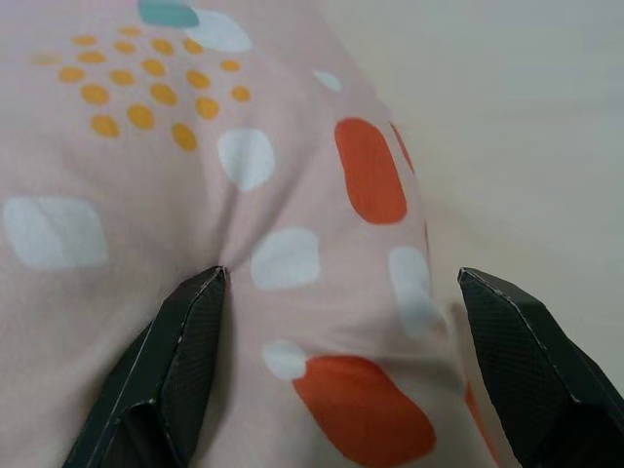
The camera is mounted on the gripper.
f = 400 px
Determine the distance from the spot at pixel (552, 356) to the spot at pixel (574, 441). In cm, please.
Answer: 1.4 cm
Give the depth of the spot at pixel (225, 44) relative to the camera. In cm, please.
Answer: 12.5 cm
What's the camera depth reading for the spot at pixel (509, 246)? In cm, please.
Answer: 14.4 cm
